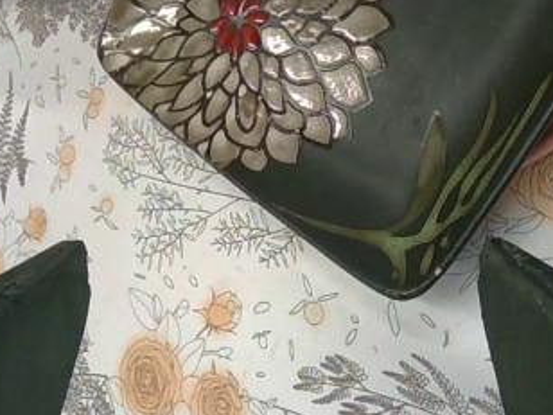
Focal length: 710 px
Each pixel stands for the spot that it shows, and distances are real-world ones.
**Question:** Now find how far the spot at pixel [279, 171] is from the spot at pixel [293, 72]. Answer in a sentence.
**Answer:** The distance from the spot at pixel [293, 72] to the spot at pixel [279, 171] is 4.0cm.

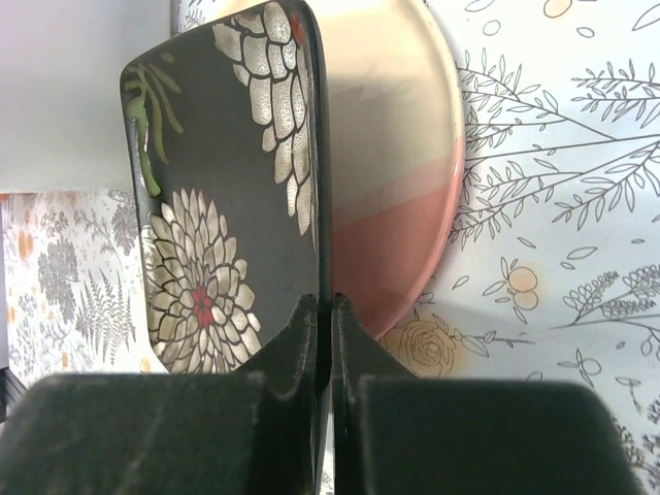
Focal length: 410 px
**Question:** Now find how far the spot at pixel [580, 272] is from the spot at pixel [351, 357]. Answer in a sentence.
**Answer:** The distance from the spot at pixel [351, 357] to the spot at pixel [580, 272] is 9.9cm.

